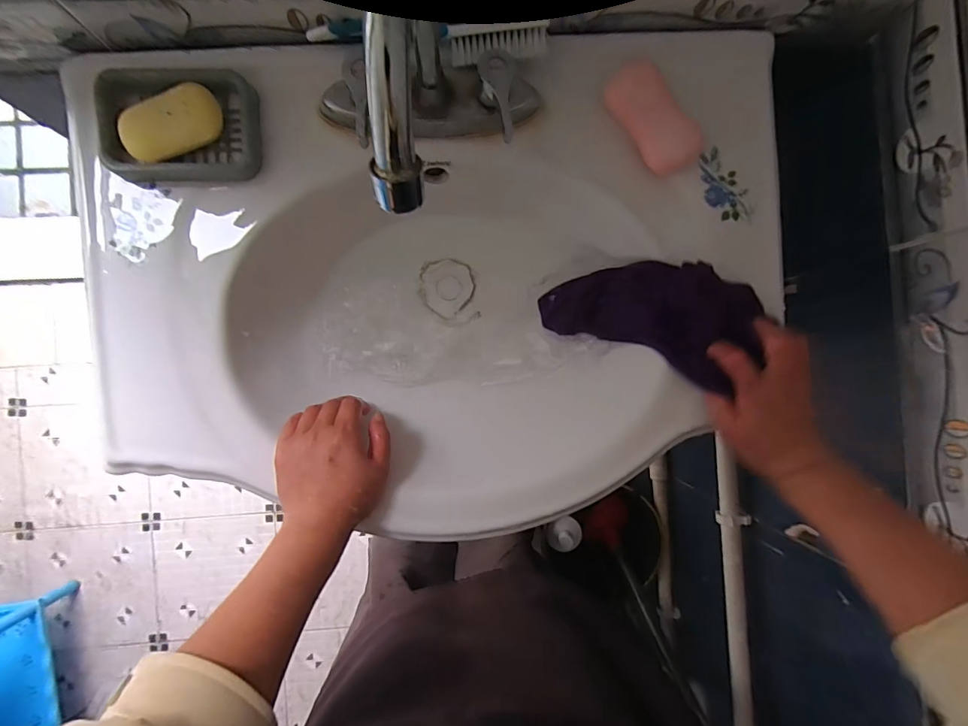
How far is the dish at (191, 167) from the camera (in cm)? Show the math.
Edge pixels: (96, 126), (261, 126)
True span ≈ 13.1 cm
Span in the image = 261 - 96 = 165 px
Focal length ≈ 450 px
Depth = focal length * true span / span in the image = 450 * 13.1 / 165 = 35.7 cm
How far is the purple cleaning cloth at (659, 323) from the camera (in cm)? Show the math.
Edge pixels: (554, 287), (762, 366)
True span ≈ 19.9 cm
Span in the image = sqrt((762 - 554)^2 + (366 - 287)^2) = 222 px
Depth = focal length * true span / span in the image = 450 * 19.9 / 222 = 40.3 cm
